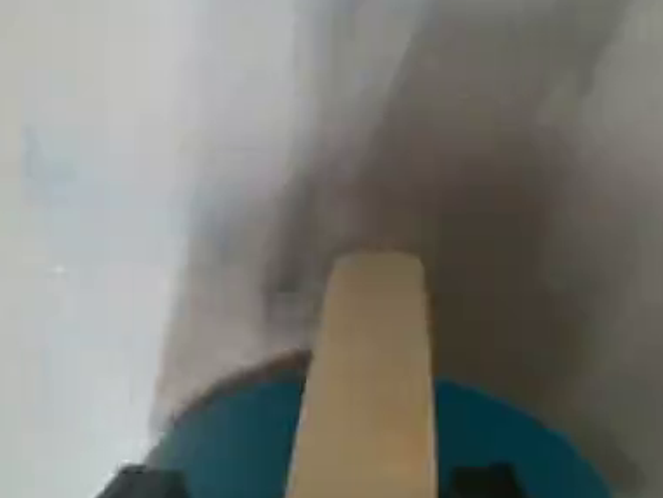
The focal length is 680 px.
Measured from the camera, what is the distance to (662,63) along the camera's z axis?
20.5 centimetres

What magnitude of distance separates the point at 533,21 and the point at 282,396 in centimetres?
15.1

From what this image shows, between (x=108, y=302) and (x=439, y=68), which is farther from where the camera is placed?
(x=108, y=302)

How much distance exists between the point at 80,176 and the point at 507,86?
0.150 m

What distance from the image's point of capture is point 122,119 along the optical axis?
23.1cm

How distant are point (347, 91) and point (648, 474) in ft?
0.685

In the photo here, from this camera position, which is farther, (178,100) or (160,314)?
(160,314)

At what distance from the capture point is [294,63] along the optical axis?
21.6 centimetres

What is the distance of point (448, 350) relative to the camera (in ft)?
0.858

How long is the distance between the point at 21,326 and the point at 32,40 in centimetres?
11.6

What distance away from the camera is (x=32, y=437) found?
30.5cm

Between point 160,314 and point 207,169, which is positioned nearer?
point 207,169

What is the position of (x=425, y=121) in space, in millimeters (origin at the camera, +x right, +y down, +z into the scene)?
(31, -42, 221)

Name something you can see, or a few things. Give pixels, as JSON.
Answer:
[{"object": "tan handle", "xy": [362, 387]}]

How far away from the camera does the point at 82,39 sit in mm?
220

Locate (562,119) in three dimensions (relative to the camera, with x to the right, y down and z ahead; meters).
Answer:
(0.075, -0.042, 0.216)

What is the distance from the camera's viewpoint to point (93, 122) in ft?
0.763

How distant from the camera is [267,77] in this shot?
219 mm
